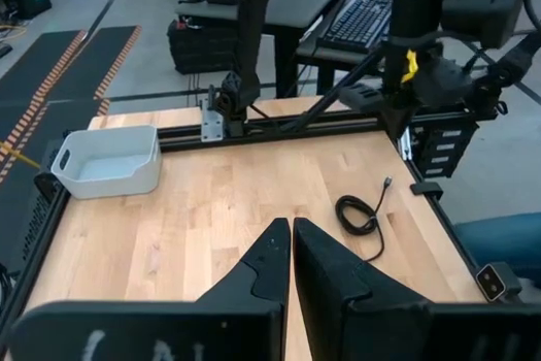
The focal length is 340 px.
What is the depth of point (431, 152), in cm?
86.1
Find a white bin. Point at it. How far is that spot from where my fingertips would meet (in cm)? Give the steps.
Where the fingertips would meet: at (291, 237), depth ≈ 11.0 cm
White bin: at (107, 163), depth ≈ 74.5 cm
Ahead = object depth - fingertip depth = 74.5 - 11.0 = 63.5 cm
Right of the fingertips ≈ -35.1 cm
Down from the fingertips ≈ -5.3 cm
Straight-line distance = √(ahead² + right² + down²) = √(63.5² + (-35.1)² + (-5.3)²) = 72.7 cm
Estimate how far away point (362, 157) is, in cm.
74.3
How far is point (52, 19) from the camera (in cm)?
380.1
